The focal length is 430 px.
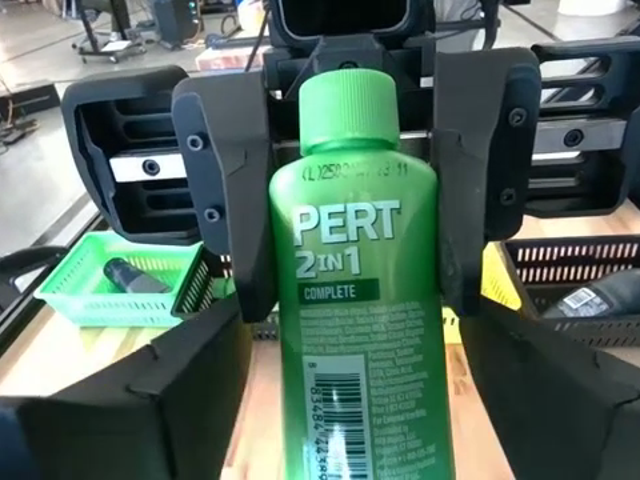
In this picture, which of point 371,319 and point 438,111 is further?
point 438,111

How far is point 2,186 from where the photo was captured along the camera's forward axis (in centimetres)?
284.3

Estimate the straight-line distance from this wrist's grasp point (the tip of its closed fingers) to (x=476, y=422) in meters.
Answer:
0.29

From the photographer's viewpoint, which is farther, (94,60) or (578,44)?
(94,60)

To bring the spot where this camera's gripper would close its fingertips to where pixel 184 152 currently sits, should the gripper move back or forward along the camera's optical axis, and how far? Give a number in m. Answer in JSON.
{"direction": "forward", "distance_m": 0.026}

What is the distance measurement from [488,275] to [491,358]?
357 millimetres

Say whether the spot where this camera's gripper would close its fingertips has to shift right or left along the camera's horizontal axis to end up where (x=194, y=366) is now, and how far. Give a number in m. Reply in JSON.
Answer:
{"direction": "left", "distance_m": 0.030}

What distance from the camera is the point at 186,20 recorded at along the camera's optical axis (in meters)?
5.03

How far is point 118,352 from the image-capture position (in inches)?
17.08

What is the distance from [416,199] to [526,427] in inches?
1.87

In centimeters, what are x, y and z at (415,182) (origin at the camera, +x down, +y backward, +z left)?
(-1.1, -8.6, -1.9)

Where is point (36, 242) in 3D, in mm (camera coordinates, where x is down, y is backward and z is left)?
(11, -2244, 1483)

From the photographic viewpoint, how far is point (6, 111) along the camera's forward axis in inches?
148.14

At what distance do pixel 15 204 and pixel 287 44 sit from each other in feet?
10.09

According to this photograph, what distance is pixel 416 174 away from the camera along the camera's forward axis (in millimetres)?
87

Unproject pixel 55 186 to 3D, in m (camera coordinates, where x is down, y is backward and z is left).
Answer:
(-0.348, -2.772, 1.708)

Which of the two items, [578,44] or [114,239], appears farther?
[114,239]

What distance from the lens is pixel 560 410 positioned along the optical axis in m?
0.07

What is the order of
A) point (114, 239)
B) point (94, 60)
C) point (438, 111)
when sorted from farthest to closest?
point (94, 60), point (114, 239), point (438, 111)

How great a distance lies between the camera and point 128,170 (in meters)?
0.15

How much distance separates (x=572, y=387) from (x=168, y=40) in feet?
19.28

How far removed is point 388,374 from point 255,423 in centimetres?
30.8

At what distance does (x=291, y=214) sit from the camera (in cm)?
8.8

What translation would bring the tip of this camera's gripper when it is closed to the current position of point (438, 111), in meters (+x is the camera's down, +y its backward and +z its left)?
(-0.054, -0.004, -0.021)

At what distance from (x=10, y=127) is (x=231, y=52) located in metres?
3.14

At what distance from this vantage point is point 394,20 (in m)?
0.15

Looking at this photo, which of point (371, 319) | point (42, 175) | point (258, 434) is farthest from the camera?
point (42, 175)
